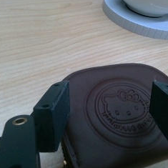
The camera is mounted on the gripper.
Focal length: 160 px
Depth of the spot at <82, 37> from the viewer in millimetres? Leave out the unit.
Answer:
217
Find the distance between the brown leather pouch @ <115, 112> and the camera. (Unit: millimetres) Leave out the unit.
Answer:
116
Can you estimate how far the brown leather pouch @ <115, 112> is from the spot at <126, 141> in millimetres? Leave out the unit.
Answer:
22
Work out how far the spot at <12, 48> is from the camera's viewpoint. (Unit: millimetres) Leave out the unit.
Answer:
188
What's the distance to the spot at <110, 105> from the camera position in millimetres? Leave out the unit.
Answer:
119
